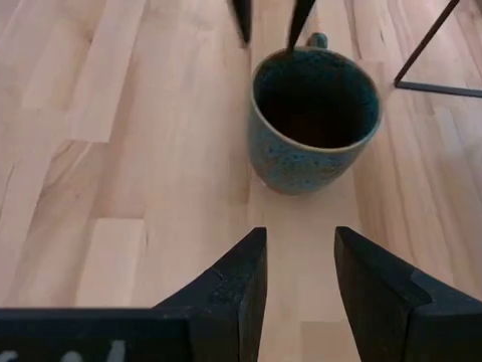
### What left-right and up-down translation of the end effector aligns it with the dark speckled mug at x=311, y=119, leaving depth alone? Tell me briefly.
That's 24 millimetres right and 5 millimetres up.

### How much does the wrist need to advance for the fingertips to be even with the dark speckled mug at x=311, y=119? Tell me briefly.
209 millimetres.

